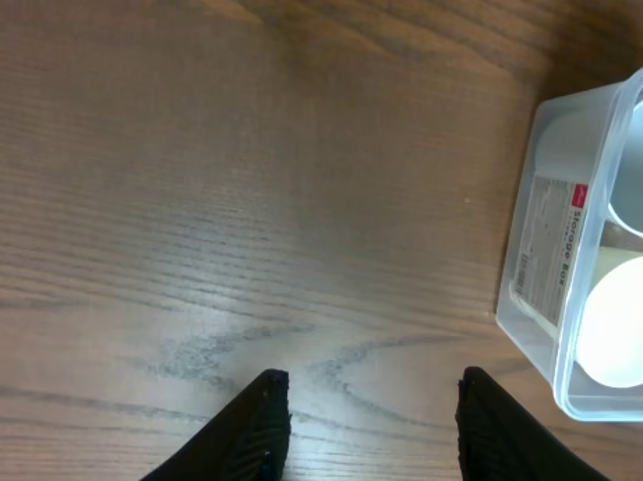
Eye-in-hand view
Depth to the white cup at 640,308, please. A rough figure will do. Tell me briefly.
The white cup at 640,308 lies at roughly 0.25 m from the camera.
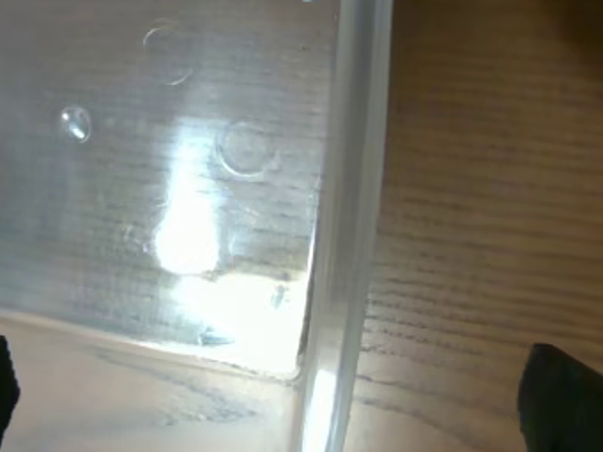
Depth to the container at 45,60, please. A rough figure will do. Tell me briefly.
The container at 45,60 lies at roughly 0.19 m from the camera.
